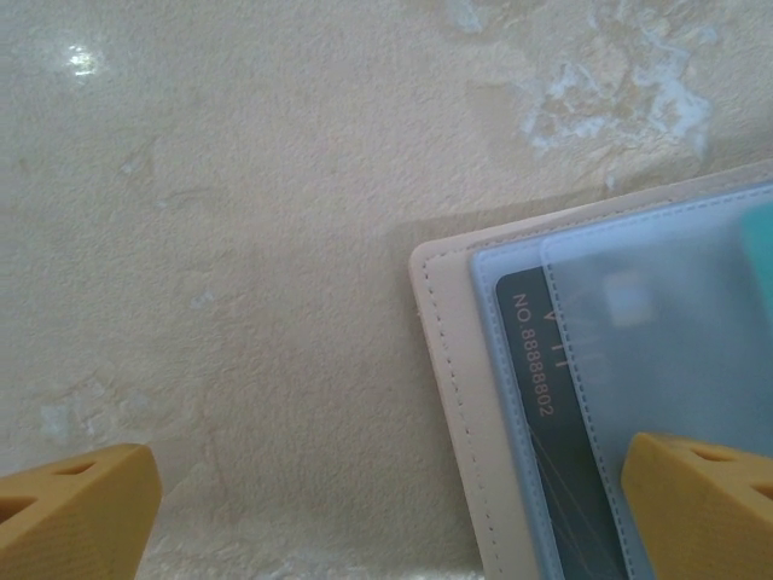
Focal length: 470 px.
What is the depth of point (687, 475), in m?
0.074
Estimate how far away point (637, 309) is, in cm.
10.3
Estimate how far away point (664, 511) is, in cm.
8.1
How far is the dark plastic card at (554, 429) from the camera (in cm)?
10.3
